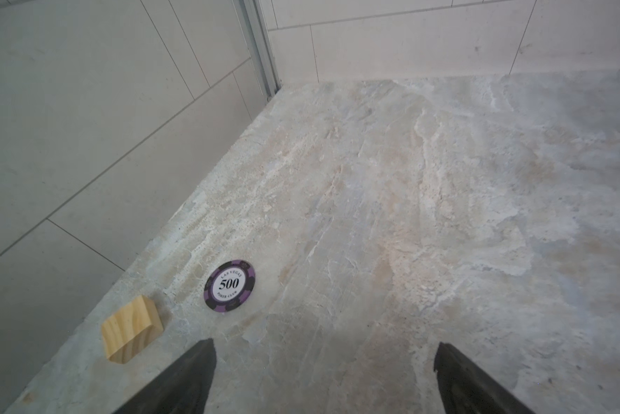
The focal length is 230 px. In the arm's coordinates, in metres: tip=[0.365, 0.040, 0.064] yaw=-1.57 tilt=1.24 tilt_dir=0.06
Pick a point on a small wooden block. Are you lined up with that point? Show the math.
Small wooden block: pixel (131, 328)
Where the gripper would land if lowered vertically: (339, 385)
Offset right in the picture ≈ -0.145 m
Offset up in the picture ≈ 0.034 m
Picture right, in the arm's axes = (cos(yaw), sin(yaw)) = (cos(-1.57), sin(-1.57)) = (0.001, -1.000)
Picture up, in the arm's axes = (-sin(yaw), cos(yaw)) = (1.000, 0.001)
Move = offset right × picture right + offset up × picture up = -0.145 × (0.001, -1.000) + 0.034 × (1.000, 0.001) = (0.034, 0.145) m
Goal = tip + move = (0.365, 0.040) + (0.034, 0.145) = (0.399, 0.185) m
Length of the move = √(0.034² + 0.145²) = 0.149 m
Lined up (within 0.02 m)? 0.149 ≥ 0.02, so no
